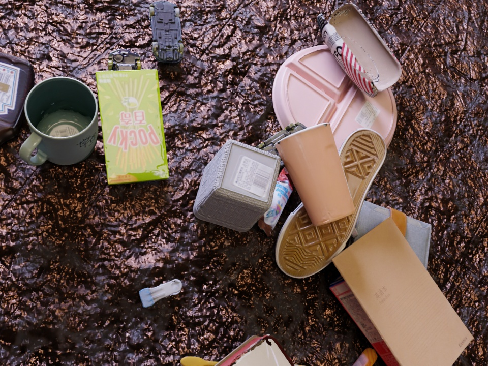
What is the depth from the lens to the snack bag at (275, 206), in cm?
69.4
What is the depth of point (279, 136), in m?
0.70
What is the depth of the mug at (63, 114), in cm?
59.8
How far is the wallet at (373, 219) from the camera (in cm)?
72.7
